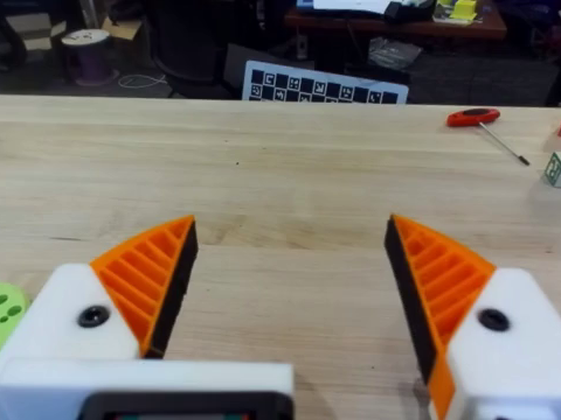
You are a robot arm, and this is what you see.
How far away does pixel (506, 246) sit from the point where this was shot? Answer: roughly 403 mm
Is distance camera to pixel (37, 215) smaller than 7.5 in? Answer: no
